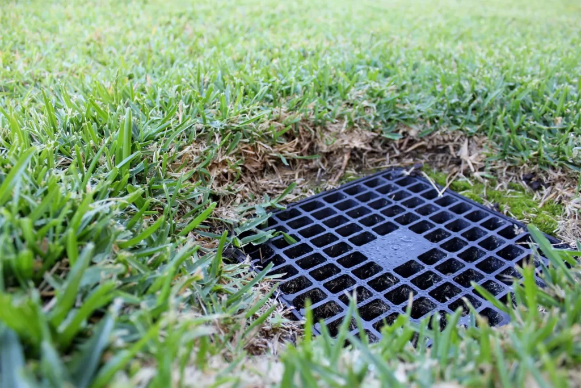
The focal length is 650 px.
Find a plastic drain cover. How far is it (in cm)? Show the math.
Location: (392, 253)
Edge pixels: (241, 258), (557, 241)
Size in pixels = sqrt((557 - 241)^2 + (258 - 241)^2) = 316 px
Physical size ≈ 40.0 cm
Distance = focal length * physical size / size in pixels = 650 * 40.0 / 316 = 82.3 cm
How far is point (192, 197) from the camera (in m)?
0.822
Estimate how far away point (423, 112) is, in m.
1.026
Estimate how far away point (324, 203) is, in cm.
91.7
